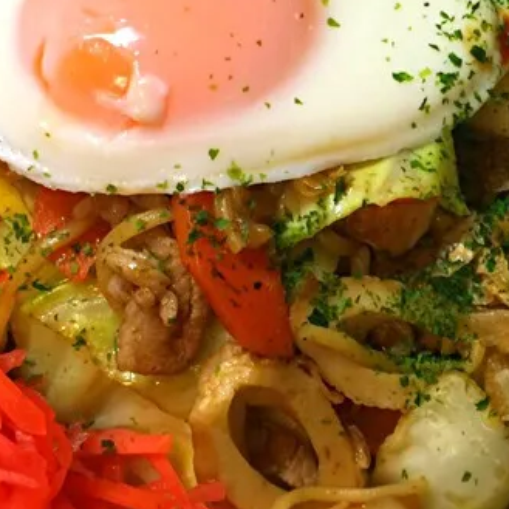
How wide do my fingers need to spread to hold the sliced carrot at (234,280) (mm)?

13 mm

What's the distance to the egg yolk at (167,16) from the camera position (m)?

0.243 m

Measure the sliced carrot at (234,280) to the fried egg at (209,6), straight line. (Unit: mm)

44 mm

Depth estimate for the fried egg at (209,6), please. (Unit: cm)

24.5 cm

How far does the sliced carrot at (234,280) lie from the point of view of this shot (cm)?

24.4 cm

